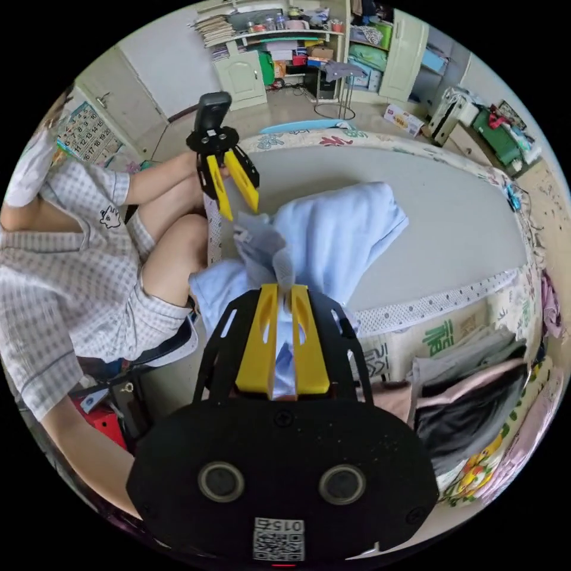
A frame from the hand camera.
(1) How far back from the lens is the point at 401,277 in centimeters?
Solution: 32
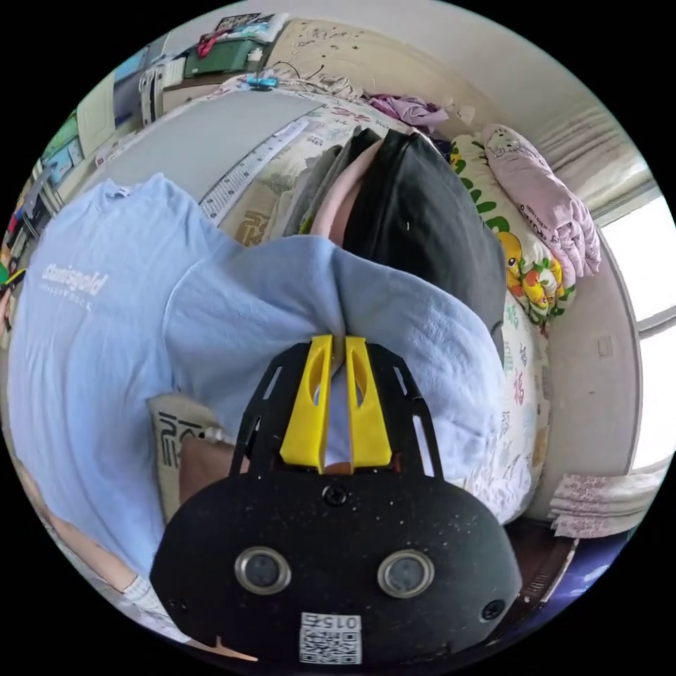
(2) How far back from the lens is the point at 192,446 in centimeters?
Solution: 15
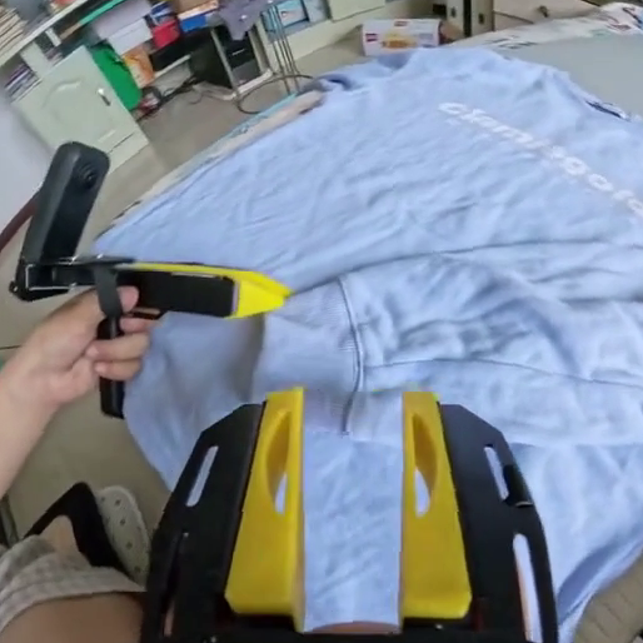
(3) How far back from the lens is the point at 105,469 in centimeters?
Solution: 103
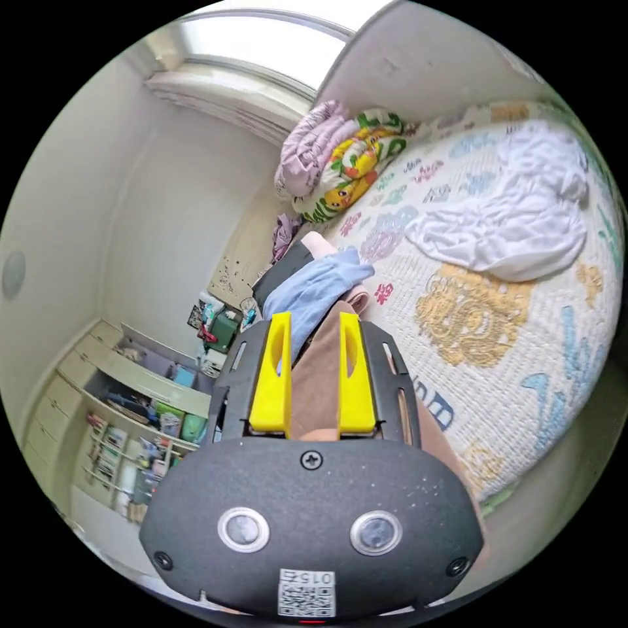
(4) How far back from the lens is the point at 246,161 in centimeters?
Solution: 177
